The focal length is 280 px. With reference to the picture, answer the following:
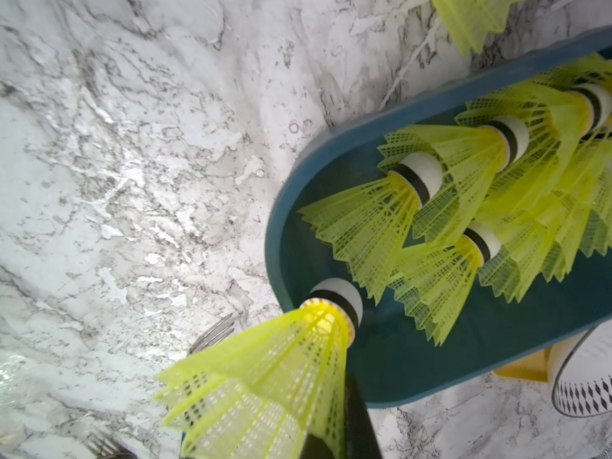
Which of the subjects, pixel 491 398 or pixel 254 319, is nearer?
pixel 254 319

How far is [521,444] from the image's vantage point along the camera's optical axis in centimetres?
39.0

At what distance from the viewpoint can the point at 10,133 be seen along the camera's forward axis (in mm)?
141

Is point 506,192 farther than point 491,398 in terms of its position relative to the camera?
No

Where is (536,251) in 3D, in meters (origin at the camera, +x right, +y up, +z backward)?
(0.122, -0.011, -0.135)

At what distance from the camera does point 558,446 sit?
0.419 m

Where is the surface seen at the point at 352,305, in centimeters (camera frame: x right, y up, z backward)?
(1.9, -2.8, -10.9)

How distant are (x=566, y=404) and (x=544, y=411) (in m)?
0.106

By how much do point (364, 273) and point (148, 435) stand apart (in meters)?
0.245

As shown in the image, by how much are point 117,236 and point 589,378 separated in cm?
47.3

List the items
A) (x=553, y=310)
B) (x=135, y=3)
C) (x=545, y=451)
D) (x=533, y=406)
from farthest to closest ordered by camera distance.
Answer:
(x=545, y=451), (x=533, y=406), (x=553, y=310), (x=135, y=3)

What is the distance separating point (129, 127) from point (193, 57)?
0.148 ft

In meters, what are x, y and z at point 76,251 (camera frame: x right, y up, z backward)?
(-0.128, -0.012, -0.171)

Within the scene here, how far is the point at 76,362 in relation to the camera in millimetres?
208

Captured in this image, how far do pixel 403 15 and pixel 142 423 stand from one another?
0.330m

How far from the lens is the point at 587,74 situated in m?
0.132

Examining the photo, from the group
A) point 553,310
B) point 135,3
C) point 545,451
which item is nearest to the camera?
point 135,3

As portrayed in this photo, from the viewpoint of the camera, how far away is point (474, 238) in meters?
0.144

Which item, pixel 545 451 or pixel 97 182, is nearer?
pixel 97 182

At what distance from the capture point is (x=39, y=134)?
14.3 centimetres

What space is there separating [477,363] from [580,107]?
5.64 inches

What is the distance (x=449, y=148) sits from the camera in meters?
0.122

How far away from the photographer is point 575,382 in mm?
283
